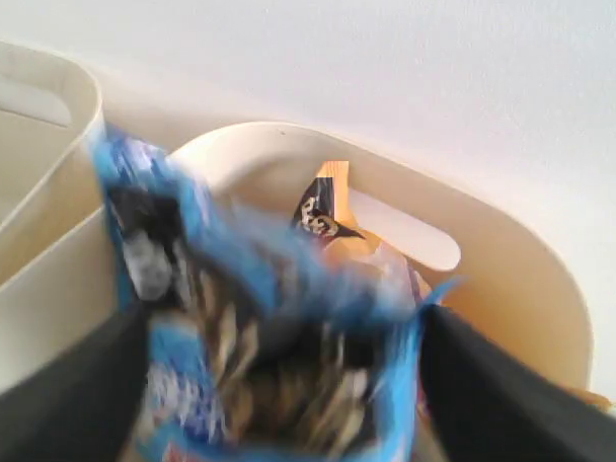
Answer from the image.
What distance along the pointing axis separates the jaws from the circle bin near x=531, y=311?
Around 6.2 centimeters.
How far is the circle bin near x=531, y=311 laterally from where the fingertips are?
Right 9.2 centimeters.
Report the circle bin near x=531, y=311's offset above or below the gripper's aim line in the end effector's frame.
Down 3.3 centimeters.
